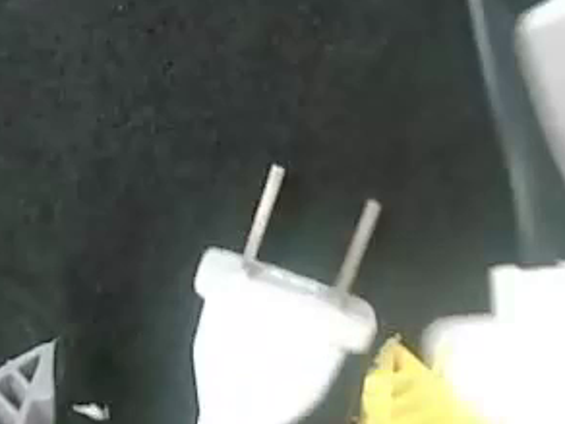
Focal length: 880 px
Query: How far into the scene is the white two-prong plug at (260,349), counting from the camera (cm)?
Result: 11.7 cm.
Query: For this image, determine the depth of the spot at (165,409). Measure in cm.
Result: 13.1 cm.
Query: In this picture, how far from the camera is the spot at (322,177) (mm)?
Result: 126 mm.
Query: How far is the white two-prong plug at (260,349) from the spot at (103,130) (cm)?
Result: 3.8 cm.
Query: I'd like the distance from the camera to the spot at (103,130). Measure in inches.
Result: 4.9 in.
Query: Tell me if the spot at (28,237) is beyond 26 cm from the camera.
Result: Nope.
